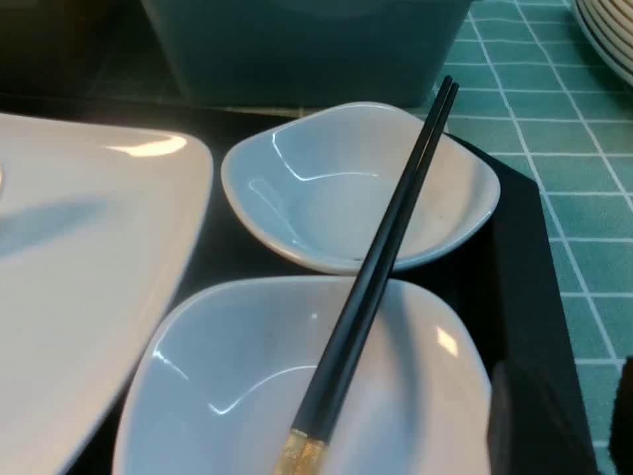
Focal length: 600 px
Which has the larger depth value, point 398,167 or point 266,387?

Of point 398,167 and point 266,387, the more remote from the camera is point 398,167.

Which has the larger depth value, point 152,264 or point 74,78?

Of point 152,264 and point 74,78, the more remote from the camera is point 74,78.

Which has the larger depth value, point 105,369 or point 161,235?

Of point 105,369 and point 161,235, the more remote from the camera is point 161,235.

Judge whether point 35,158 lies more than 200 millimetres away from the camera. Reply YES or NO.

YES

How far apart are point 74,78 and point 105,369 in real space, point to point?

The straight-line distance between point 74,78 and point 105,369 is 248 millimetres.

